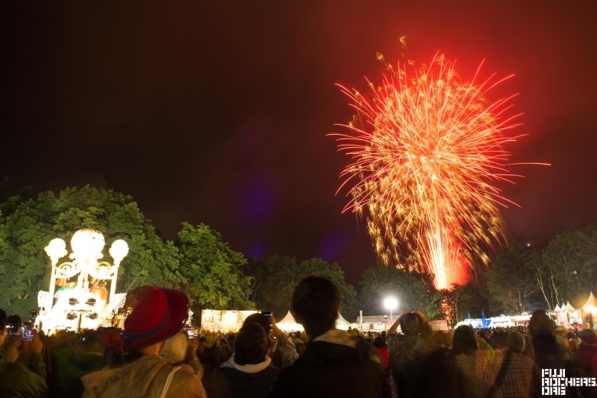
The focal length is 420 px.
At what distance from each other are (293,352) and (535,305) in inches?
3029

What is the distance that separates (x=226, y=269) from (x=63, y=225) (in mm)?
15888

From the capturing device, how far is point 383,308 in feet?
225

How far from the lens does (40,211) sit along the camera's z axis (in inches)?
1200

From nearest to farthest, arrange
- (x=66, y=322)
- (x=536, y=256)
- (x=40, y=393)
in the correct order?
(x=40, y=393) < (x=66, y=322) < (x=536, y=256)

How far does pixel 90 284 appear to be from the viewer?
2696cm

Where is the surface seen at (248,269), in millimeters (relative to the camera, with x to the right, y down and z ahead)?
(-7619, 10676, 62880)

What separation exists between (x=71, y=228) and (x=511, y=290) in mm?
63868

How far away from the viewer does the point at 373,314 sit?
68.7 m

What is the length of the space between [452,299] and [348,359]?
7574 cm

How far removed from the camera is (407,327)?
458 cm

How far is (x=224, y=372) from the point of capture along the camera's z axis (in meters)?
3.29

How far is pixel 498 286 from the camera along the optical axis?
223 ft

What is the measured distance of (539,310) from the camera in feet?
18.5

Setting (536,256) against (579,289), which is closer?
(579,289)

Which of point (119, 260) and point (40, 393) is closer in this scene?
point (40, 393)

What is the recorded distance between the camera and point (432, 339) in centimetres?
445

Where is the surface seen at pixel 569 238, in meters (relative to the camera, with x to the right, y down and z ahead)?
(32.30, 4.70, 49.76)

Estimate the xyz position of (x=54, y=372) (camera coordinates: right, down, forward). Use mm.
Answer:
(-3382, 2402, 5777)

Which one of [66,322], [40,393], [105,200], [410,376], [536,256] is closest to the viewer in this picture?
[40,393]

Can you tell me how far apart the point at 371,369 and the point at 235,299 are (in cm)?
4200

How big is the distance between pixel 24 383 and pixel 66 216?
30583 millimetres

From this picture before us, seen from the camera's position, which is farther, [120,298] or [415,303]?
[415,303]
